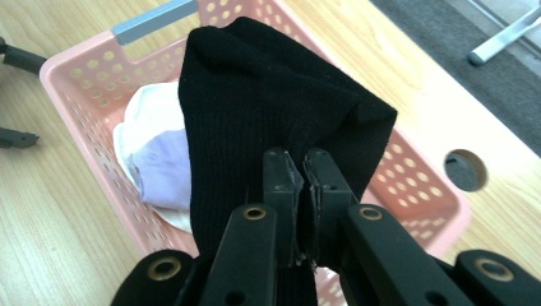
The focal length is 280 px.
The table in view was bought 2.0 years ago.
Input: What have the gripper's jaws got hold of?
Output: They are pinching a piece of black, ribbed-looking fabric.
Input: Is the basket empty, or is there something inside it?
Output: It isn't empty; there is some white and pale purple fabric inside.
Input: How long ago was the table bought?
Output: 2.0 years ago
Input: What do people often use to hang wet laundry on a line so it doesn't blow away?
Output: Clothes pegs
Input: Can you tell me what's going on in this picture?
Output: A black gripper is holding a black cloth item over a pink plastic basket with light-coloured fabric in it, on a light wood-look table.
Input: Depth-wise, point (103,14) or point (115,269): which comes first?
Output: point (115,269)
